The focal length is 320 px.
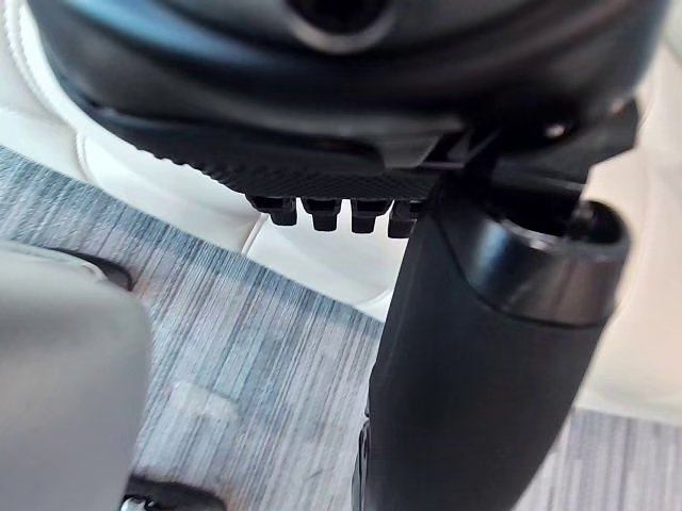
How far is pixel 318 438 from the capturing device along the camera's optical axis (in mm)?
653

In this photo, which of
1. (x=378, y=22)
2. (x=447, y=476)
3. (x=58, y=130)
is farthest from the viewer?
(x=58, y=130)

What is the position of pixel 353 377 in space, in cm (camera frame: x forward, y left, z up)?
(69.8, 0.4, -23.2)

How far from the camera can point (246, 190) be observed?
75 mm

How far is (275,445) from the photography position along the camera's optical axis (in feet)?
2.025

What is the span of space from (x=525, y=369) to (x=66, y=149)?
0.428 metres

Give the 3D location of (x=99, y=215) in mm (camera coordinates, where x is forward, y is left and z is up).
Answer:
(528, 425, 94)

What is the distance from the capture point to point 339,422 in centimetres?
67.6

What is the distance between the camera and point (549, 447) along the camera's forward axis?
0.060m

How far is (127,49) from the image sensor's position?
0.040 metres

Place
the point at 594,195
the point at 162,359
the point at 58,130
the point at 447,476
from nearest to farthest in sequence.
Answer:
the point at 447,476 → the point at 58,130 → the point at 594,195 → the point at 162,359

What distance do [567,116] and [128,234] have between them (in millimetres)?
652

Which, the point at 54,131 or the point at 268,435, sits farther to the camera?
the point at 268,435

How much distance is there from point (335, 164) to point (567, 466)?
1179mm

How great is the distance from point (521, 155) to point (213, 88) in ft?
0.147

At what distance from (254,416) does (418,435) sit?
630mm

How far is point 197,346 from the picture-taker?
22.64 inches

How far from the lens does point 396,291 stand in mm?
69

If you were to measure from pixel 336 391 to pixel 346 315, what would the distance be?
16.2cm

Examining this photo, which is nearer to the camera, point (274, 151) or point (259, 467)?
point (274, 151)

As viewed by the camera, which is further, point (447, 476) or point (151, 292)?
point (151, 292)

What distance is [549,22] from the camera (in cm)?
3.5

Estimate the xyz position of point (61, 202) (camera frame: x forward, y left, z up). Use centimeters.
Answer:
(50.8, 47.3, 11.1)
